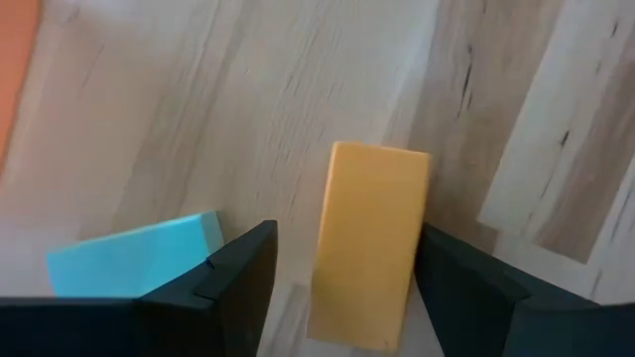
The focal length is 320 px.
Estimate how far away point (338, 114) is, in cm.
12.0
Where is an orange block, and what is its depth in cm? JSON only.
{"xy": [367, 243], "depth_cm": 9.3}
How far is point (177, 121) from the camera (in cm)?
12.4
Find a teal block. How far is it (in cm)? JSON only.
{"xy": [139, 255], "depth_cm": 11.3}
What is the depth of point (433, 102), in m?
0.118
